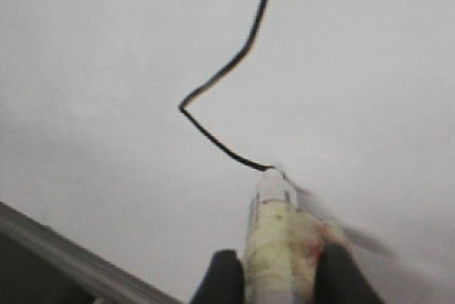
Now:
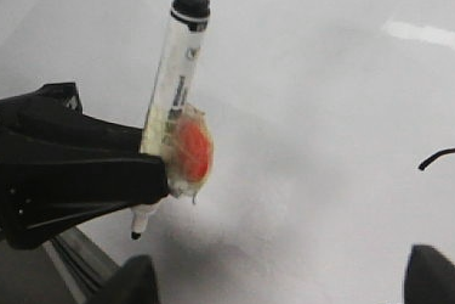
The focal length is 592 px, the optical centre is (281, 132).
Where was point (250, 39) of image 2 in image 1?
out of view
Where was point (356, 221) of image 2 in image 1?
out of view
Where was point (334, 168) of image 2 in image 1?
out of view
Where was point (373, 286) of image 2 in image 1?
[164, 75]
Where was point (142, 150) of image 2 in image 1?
moved
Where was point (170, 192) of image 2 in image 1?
moved
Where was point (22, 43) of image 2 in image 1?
out of view
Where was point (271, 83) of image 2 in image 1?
out of view
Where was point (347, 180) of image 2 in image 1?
out of view
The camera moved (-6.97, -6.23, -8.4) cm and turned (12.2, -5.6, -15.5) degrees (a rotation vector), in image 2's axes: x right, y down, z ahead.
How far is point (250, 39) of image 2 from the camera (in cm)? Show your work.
Match in image 1: out of view, so can't triangulate
Depth: about 37.9 cm
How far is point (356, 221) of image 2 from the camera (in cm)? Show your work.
Match in image 1: out of view, so can't triangulate
Depth: about 31.9 cm
